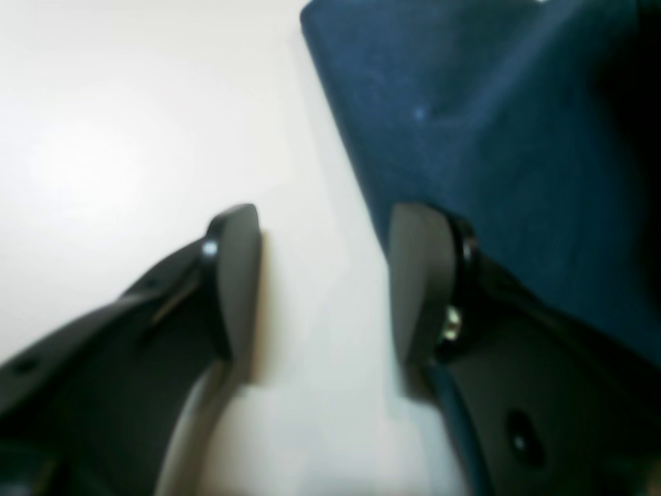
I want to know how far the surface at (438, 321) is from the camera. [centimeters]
8.2 cm
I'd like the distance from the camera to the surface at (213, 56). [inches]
5.1 in
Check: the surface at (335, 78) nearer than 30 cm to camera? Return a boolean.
true
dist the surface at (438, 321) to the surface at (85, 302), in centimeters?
9.5 cm
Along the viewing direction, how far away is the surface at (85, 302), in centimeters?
10.4 cm
